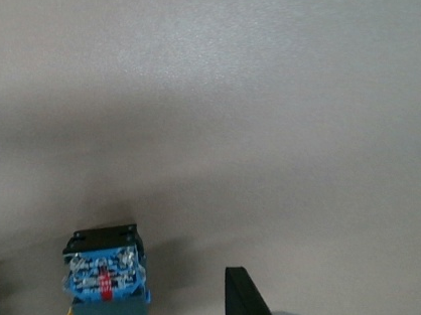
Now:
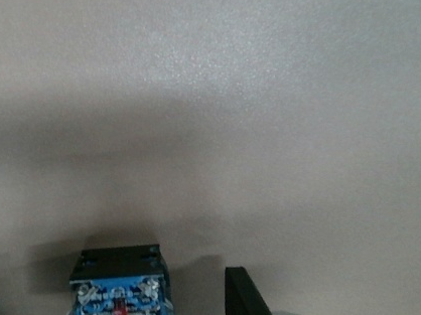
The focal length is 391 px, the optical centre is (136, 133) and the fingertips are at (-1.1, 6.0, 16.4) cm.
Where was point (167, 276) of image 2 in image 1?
[141, 247]
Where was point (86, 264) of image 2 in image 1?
[76, 241]
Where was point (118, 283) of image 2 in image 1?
[100, 254]
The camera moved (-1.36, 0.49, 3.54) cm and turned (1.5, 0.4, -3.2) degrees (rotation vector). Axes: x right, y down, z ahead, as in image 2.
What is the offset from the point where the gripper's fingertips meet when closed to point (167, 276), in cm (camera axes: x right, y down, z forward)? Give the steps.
Match in image 1: (141, 247)
Lens distortion: small
Without the rotation = (141, 247) rotated by (-1.5, -0.4, 3.2) degrees = (132, 258)
Disparity in x = 132 - 167 = -35 px
Pixels from centre = 132 - 136 = -4 px
Depth = (focal length · move right - pixels from centre · move ahead) / disparity = (391 · (-1.36) - (-4) · 3.54) / (-35) = (-531.76 - (-14.16)) / (-35) = -517.6 / (-35) = 14.8 cm
Right of the camera = (x - centre x) · depth / focal length = (167 - 136) · 14.8 / 391 = 1.2 cm
Down from the camera = (y - centre y) · depth / focal length = (276 - 133) · 14.8 / 391 = 5.4 cm
From the fingertips = (right, down, depth) - fingertips = (1.2, 5.4, 14.8) - (-1.1, 6.0, 16.4) = (2.3, -0.6, -1.6) cm
Between the fingers? maybe
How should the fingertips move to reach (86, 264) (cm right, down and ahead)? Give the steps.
Match in image 1: (76, 241)
Lens distortion: small
Without the rotation = (76, 241) rotated by (-1.5, -0.4, 3.2) degrees = (66, 249)
Disparity in x = 66 - 86 = -20 px
Pixels from centre = 66 - 136 = -70 px
Depth = (focal length · move right - pixels from centre · move ahead) / disparity = (391 · (-1.36) - (-70) · 3.54) / (-20) = (-531.76 - (-247.8)) / (-20) = -283.96 / (-20) = 14.2 cm
Right of the camera = (x - centre x) · depth / focal length = (86 - 136) · 14.2 / 391 = -1.8 cm
Down from the camera = (y - centre y) · depth / focal length = (264 - 133) · 14.2 / 391 = 4.8 cm
From the fingertips = (right, down, depth) - fingertips = (-1.8, 4.8, 14.2) - (-1.1, 6.0, 16.4) = (-0.7, -1.2, -2.2) cm
Between the fingers? maybe
